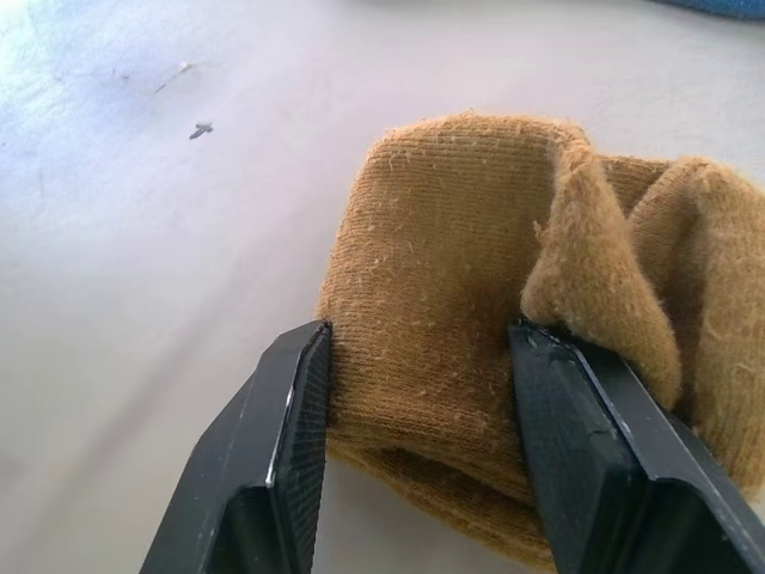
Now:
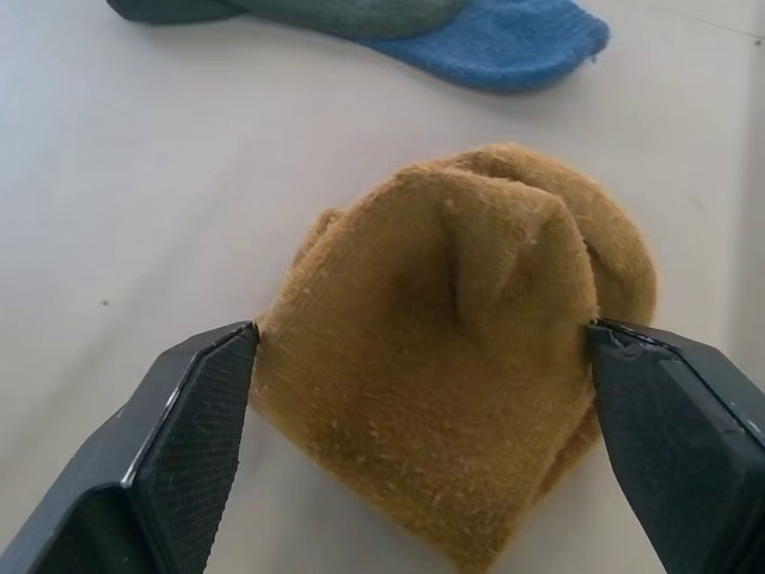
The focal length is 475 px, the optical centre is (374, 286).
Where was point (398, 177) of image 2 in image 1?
moved
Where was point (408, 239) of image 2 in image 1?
moved
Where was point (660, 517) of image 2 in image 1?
on the gripper
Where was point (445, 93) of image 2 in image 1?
[701, 17]
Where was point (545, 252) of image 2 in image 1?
moved
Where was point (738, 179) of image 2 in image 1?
out of view
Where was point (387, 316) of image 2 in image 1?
moved
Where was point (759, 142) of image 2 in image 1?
out of view
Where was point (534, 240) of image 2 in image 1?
moved
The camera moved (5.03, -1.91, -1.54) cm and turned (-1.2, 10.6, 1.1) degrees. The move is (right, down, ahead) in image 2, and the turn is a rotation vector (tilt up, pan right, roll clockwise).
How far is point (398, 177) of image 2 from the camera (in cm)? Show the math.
In image 1: it moved, so can't triangulate
Estimated depth ≈ 9.3 cm
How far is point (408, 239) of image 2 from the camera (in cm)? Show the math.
In image 1: it moved, so can't triangulate
Estimated depth ≈ 9.6 cm
